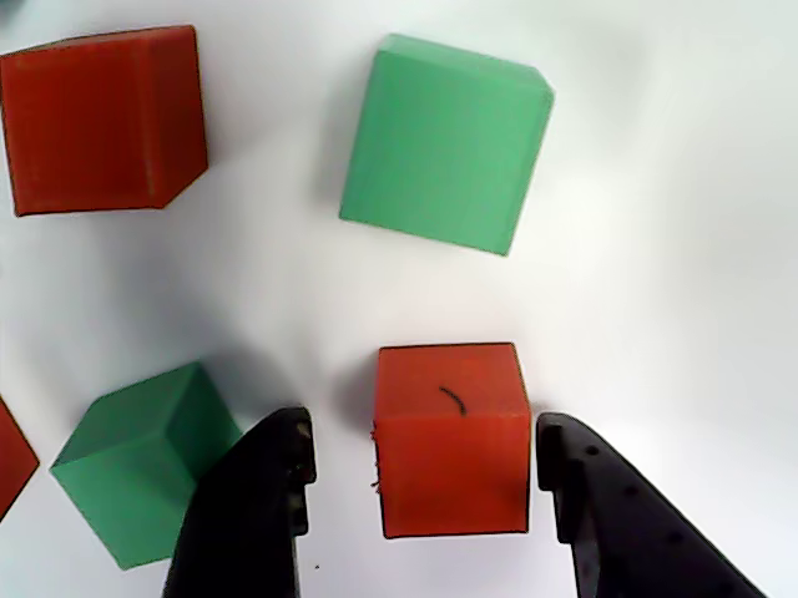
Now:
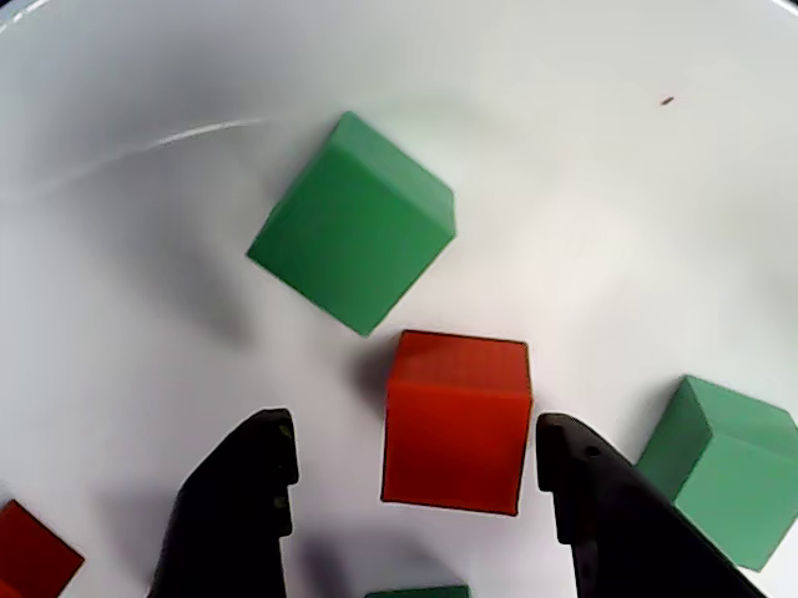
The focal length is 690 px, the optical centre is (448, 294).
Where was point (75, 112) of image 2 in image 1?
out of view
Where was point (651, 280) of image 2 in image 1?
out of view
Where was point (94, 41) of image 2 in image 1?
out of view
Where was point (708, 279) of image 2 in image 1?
out of view
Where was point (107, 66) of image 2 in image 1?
out of view
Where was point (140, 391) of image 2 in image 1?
out of view
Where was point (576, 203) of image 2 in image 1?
out of view
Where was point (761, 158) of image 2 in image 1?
out of view
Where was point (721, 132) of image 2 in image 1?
out of view
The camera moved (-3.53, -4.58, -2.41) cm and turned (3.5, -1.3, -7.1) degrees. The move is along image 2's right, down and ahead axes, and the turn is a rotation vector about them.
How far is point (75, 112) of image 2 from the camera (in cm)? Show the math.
Same point in image 1: out of view, so can't triangulate
Estimated depth ≈ 9.9 cm
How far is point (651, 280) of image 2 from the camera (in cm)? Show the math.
Same point in image 1: out of view, so can't triangulate
Estimated depth ≈ 10.1 cm
